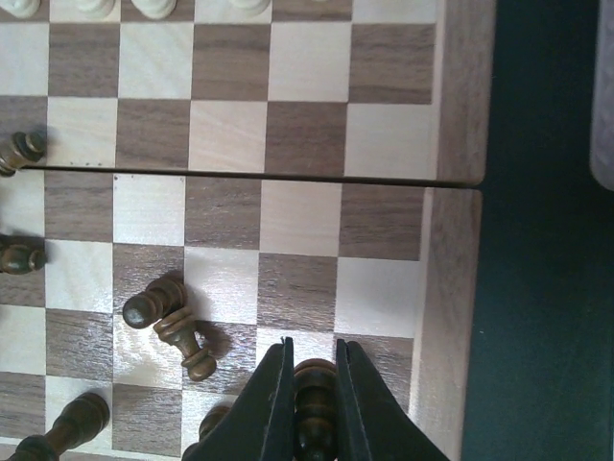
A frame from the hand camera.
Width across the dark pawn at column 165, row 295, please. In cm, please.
about 1.2 centimeters

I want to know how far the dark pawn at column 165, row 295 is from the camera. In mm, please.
about 140 millimeters

